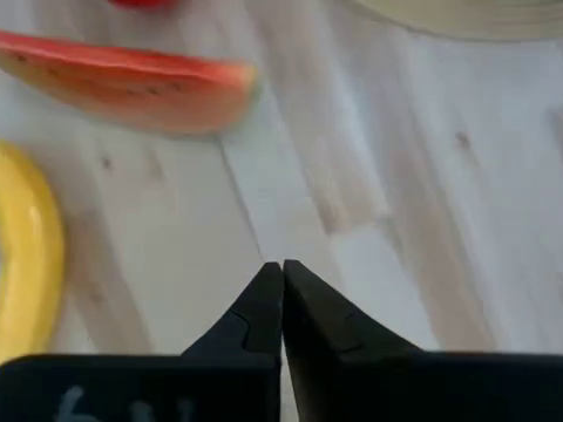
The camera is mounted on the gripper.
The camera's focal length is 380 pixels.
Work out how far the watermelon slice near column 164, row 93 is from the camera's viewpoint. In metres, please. 0.203 metres
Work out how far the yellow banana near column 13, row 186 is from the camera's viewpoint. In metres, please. 0.233 metres
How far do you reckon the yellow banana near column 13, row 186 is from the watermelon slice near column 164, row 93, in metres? 0.114 metres
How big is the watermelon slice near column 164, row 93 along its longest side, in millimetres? 141 millimetres
